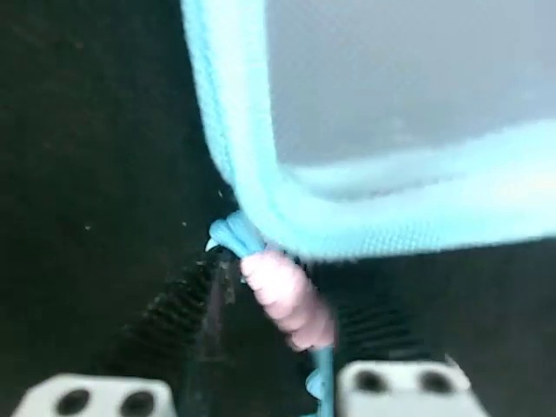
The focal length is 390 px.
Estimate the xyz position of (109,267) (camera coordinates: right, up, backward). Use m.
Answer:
(-0.052, -0.020, -0.125)

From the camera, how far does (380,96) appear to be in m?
0.108

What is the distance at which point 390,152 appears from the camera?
11.7 cm

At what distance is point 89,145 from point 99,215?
22mm

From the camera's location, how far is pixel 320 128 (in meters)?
0.109

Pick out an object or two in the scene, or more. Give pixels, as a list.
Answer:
- blue cord (233, 235)

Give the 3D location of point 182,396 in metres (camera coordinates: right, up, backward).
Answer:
(-0.018, -0.038, -0.078)

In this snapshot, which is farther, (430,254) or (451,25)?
(430,254)

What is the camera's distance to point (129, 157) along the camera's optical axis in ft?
0.357

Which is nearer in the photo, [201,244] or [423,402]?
[423,402]

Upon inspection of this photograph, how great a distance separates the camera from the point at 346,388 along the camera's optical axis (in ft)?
0.247

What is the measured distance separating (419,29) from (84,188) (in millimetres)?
99

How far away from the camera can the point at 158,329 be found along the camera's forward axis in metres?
0.094

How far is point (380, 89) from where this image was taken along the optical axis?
10.7 cm

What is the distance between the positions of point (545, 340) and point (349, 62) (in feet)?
0.548

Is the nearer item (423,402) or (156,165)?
(423,402)

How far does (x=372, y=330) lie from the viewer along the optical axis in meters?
0.091

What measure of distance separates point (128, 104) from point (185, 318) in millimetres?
56
